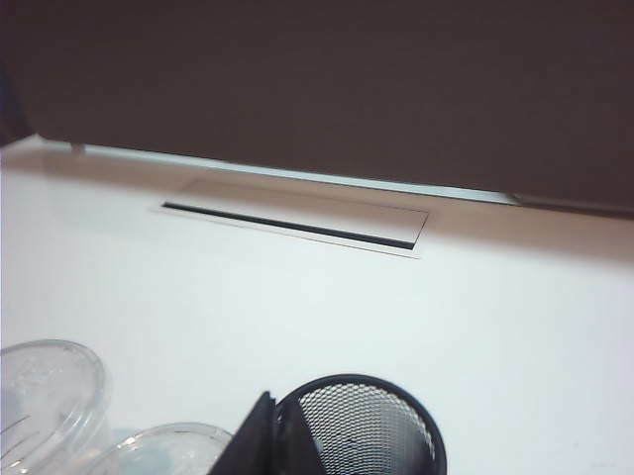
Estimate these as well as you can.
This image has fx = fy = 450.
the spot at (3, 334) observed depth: 44.2 centimeters
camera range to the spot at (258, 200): 65.7 centimeters
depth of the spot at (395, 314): 43.2 centimeters
